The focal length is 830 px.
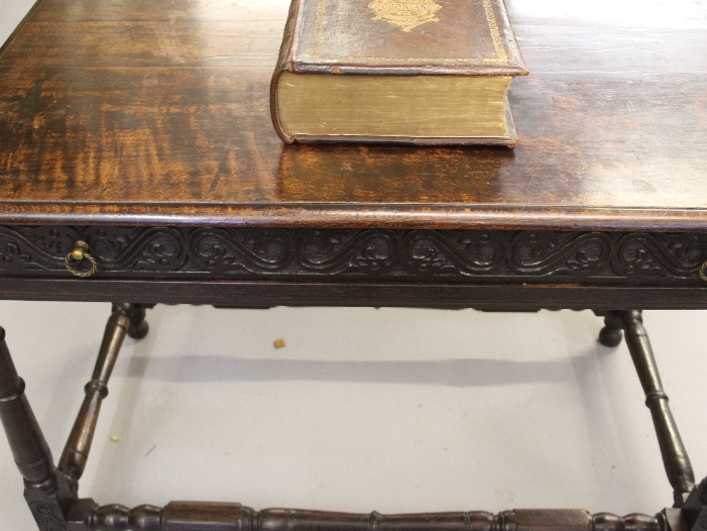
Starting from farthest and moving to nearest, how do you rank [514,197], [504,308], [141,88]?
[504,308] → [141,88] → [514,197]

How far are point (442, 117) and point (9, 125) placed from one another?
0.70 metres

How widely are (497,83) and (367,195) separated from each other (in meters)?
0.26

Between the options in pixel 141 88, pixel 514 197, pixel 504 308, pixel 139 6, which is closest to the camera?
pixel 514 197

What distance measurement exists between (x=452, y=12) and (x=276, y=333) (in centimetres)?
117

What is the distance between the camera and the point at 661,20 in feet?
5.35

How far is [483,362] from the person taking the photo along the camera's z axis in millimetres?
2185

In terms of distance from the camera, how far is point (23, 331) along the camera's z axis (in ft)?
7.53

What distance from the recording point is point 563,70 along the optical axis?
148cm

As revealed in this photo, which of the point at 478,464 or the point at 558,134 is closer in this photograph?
the point at 558,134

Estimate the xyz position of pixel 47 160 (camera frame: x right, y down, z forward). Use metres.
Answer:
(-0.47, -0.16, 1.26)

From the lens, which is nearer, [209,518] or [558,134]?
[558,134]

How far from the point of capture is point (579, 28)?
1601 millimetres

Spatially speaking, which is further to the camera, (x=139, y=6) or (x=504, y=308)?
(x=504, y=308)

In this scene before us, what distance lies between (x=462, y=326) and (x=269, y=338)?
53cm

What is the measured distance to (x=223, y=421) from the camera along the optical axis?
6.68 ft

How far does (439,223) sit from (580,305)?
321mm

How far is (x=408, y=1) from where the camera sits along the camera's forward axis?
1.38 m

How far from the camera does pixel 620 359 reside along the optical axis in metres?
2.19

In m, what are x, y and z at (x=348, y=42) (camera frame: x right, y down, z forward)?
(-0.01, -0.34, 1.25)

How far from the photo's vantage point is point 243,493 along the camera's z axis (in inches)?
74.1

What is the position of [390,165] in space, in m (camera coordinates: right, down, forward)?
(0.06, -0.15, 1.24)

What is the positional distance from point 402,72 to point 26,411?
92 centimetres
